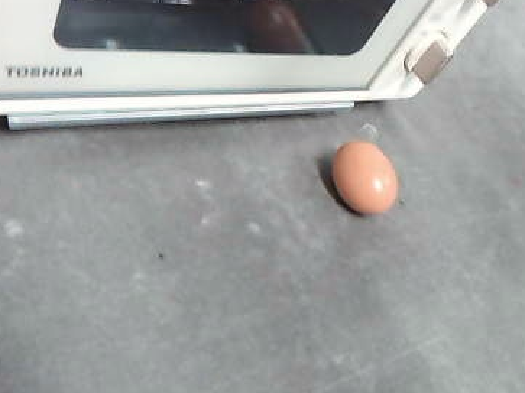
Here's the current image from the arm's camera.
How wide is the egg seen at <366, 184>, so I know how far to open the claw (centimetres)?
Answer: 5.7 cm
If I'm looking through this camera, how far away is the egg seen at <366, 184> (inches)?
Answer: 18.8 in
